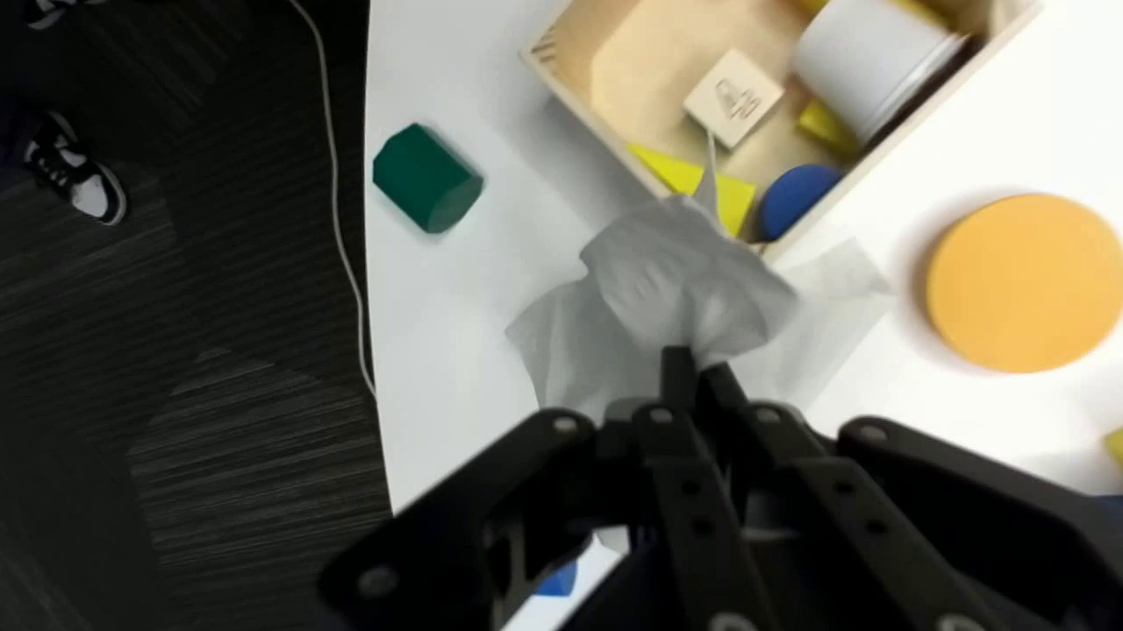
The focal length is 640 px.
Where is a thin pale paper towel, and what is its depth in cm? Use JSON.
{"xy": [685, 280], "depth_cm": 17.0}
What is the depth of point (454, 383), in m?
0.351
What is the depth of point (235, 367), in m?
1.272
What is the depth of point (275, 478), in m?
1.297
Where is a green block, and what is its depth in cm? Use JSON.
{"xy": [426, 180], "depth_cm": 29.9}
